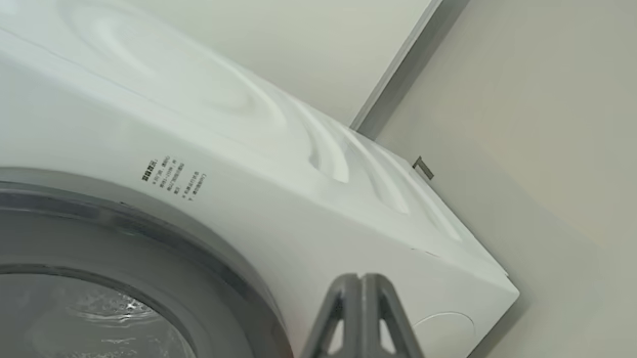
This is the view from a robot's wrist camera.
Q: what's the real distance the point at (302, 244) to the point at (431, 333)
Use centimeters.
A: 19.9cm
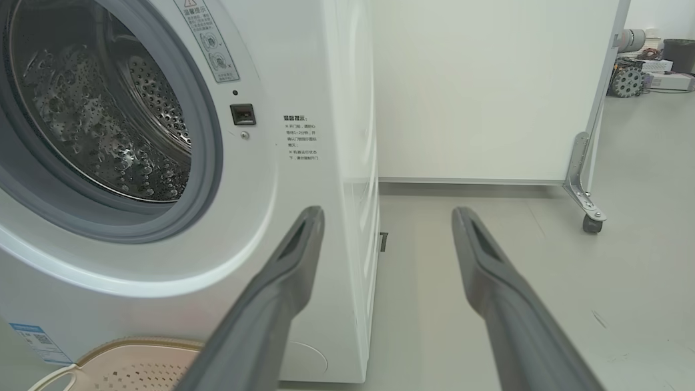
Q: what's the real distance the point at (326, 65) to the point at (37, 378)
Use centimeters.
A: 77.5cm
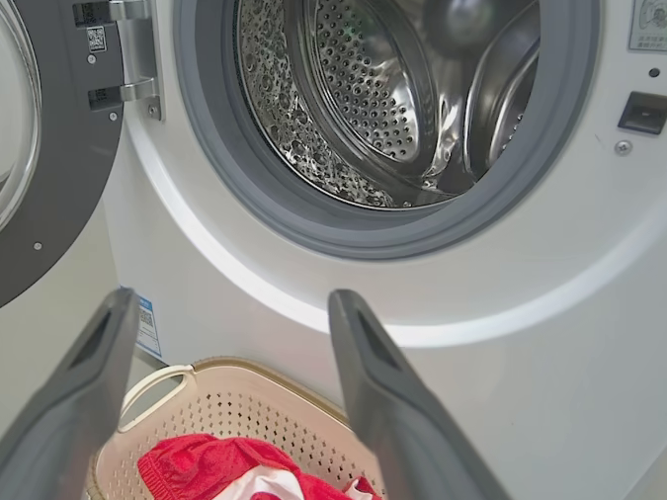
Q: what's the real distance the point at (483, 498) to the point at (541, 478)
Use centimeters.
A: 42.9cm
